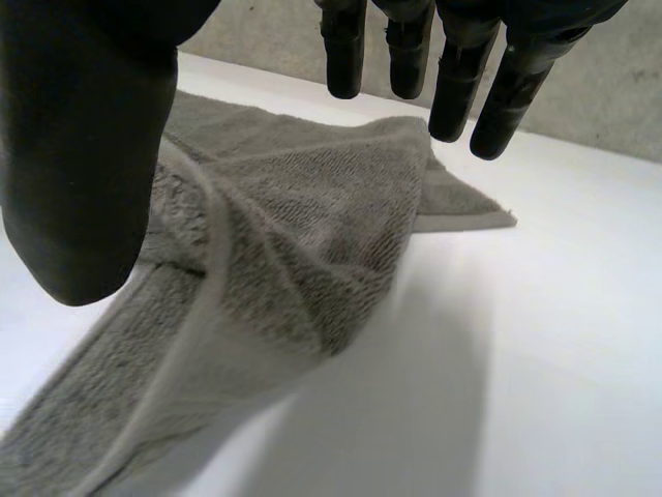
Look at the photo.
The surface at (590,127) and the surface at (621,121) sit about 3.8 cm from each other.
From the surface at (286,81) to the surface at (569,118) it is 46.7 cm.
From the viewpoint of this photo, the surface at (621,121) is 58.4 cm away.
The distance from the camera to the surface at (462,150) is 55.2 cm.
